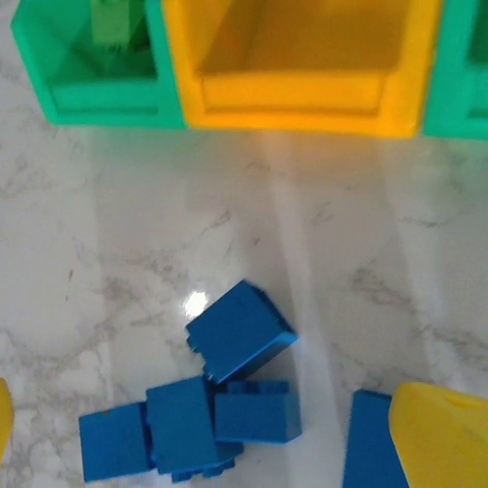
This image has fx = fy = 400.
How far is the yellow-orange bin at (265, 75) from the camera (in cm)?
18.7
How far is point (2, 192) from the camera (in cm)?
33.9
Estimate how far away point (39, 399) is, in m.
0.262
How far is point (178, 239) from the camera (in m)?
0.248
